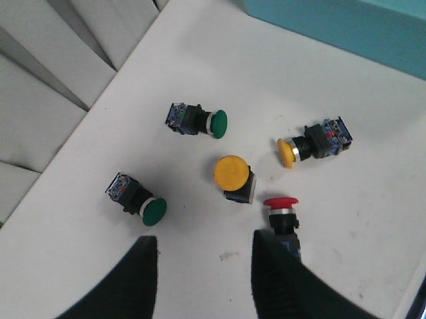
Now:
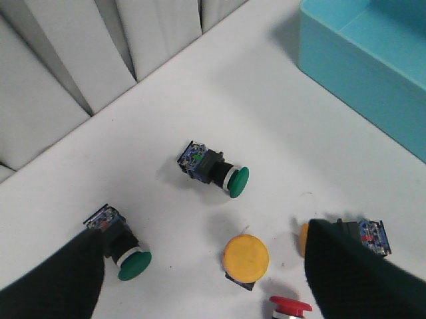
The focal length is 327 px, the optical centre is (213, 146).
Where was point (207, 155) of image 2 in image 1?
[187, 110]
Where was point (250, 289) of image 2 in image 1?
[249, 202]
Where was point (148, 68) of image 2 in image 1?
[121, 56]
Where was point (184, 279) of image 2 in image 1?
[196, 212]
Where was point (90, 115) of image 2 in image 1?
[87, 111]
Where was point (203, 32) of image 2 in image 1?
[160, 10]
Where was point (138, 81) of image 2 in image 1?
[117, 70]
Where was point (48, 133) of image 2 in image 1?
[57, 133]
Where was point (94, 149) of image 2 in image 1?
[98, 136]
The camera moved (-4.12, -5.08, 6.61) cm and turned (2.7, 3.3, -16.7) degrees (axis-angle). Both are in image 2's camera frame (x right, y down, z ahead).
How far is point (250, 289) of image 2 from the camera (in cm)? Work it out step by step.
Same point in image 1: (249, 202)
Lens distortion: small
Without the rotation = (249, 202) rotated by (-2.7, -3.3, 16.7) degrees = (211, 223)
Shift in y = 223 − 289 = -66 px
Pixels from centre = 223 − 146 = 77 px
Depth = (focal length × move down − pixels from centre × move ahead) ÷ shift = (327 × (-5.08) − 77 × 6.61) ÷ (-66) = (-1661.16 − 508.97) ÷ (-66) = -2170.13 ÷ (-66) = 32.9 cm
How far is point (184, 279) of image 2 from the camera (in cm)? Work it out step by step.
Same point in image 1: (196, 212)
Lens distortion: small
Without the rotation = (196, 212) rotated by (-2.7, -3.3, 16.7) degrees = (156, 218)
Shift in y = 218 − 279 = -61 px
Pixels from centre = 218 − 146 = 72 px
Depth = (focal length × move down − pixels from centre × move ahead) ÷ shift = (327 × (-5.08) − 72 × 6.61) ÷ (-61) = (-1661.16 − 475.92) ÷ (-61) = -2137.08 ÷ (-61) = 35.0 cm
